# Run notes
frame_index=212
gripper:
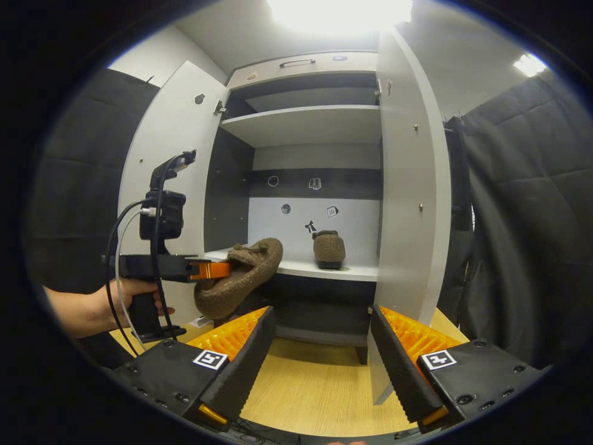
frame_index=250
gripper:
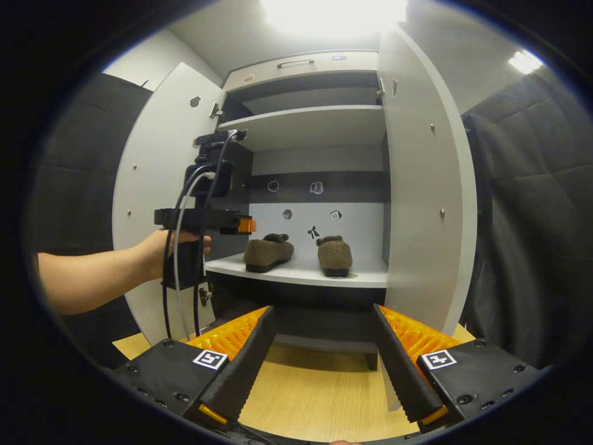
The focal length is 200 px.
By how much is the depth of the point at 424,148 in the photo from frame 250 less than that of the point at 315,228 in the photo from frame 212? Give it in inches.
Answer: 20.6
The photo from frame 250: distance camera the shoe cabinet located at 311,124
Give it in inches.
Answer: 19.5
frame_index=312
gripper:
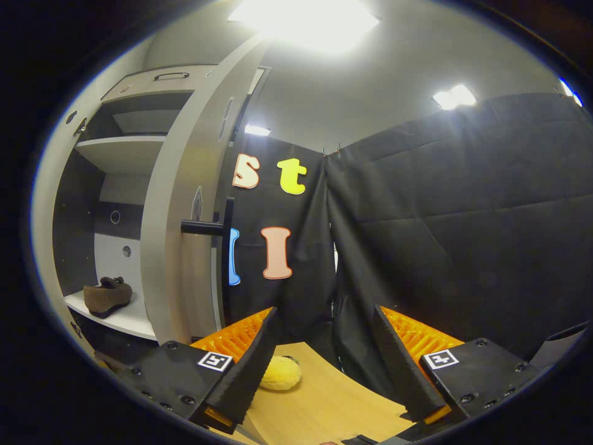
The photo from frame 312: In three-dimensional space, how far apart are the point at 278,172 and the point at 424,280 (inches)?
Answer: 37.6
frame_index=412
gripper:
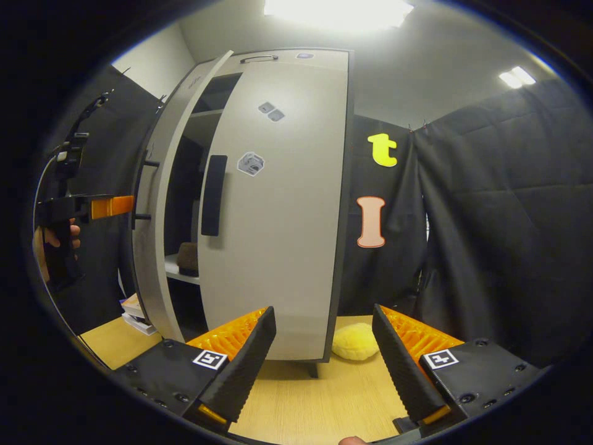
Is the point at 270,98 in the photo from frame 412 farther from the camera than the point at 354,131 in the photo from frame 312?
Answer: No.
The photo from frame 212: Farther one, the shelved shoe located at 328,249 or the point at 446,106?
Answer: point at 446,106
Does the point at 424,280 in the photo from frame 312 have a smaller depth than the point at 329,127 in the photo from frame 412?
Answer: No.
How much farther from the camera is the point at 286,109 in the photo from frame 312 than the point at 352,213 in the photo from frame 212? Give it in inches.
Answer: 19.1
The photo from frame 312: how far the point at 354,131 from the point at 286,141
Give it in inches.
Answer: 18.8
